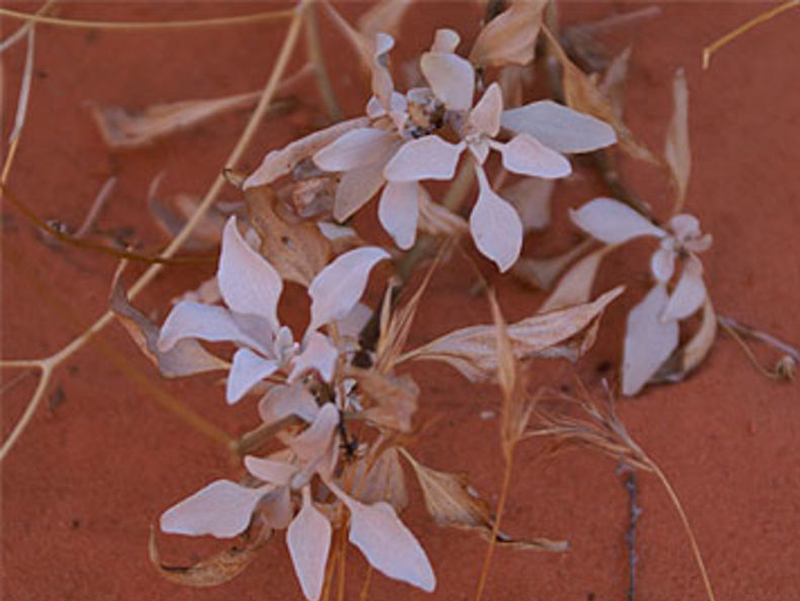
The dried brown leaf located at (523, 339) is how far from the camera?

About 36.6 centimetres.

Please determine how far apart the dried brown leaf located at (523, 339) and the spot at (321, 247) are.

About 5.0 centimetres.

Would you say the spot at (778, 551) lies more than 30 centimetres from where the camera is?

Yes.

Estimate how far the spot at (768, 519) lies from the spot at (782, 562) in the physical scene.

About 1.1 centimetres.

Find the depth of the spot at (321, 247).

About 37.8 centimetres.

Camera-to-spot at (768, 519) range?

About 40.7 centimetres.

